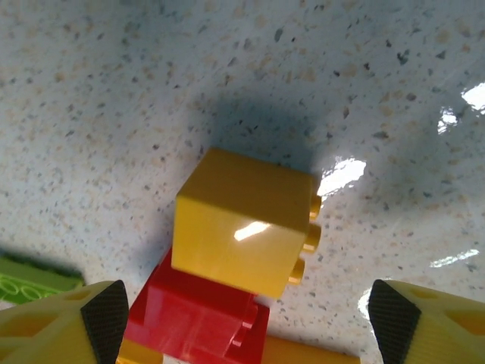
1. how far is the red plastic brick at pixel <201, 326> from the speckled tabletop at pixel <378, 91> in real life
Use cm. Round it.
Approximately 11 cm.
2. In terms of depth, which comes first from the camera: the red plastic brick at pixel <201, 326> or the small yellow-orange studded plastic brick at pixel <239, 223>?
The closer one is the small yellow-orange studded plastic brick.
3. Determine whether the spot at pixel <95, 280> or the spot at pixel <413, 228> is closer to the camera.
Closer: the spot at pixel <413, 228>
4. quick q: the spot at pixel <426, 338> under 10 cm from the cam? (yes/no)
yes
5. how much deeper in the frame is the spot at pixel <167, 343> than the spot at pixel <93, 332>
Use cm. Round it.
Approximately 6 cm.
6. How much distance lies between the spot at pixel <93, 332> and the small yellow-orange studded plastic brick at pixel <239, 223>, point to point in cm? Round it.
5 cm
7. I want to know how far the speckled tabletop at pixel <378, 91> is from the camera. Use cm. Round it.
The camera is 9 cm from the speckled tabletop at pixel <378, 91>.
